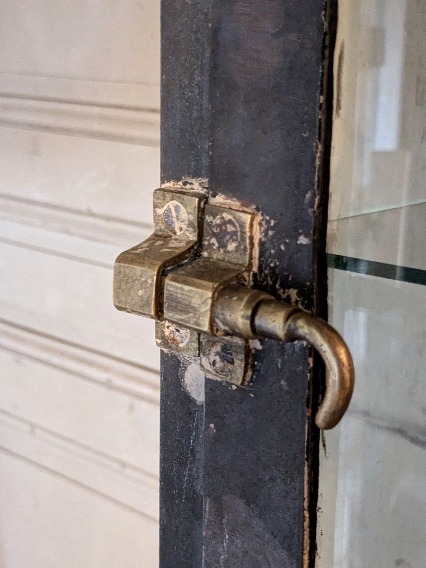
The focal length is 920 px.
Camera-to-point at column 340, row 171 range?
Looks like 0.240m.
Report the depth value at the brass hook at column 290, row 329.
It's roughly 0.232m from the lens.
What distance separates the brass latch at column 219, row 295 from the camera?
It's about 0.240m away.
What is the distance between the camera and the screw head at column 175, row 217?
Close to 0.261m.
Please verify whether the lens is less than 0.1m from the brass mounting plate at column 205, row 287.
No
